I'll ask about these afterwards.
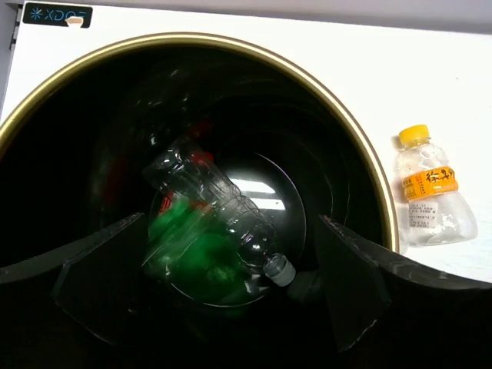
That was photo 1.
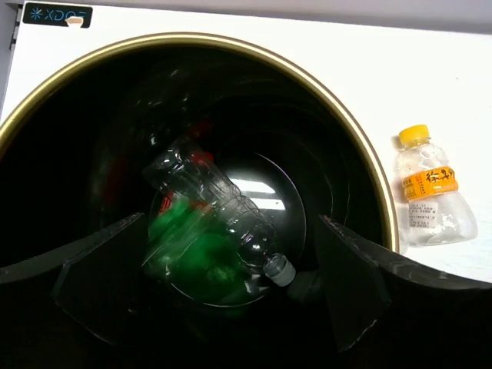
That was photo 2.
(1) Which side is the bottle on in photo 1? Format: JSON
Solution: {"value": "right"}
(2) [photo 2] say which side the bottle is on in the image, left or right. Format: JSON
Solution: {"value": "right"}
